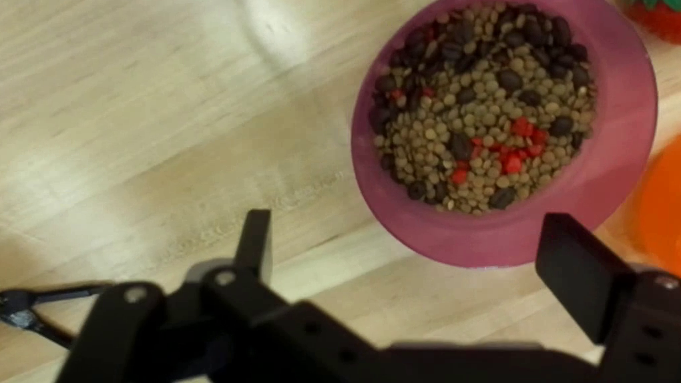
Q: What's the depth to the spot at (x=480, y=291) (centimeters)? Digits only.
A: 28
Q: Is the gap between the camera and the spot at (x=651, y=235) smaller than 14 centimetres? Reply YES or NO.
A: NO.
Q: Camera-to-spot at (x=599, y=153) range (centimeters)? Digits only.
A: 22
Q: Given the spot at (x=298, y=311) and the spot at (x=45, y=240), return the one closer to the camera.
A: spot at (x=298, y=311)
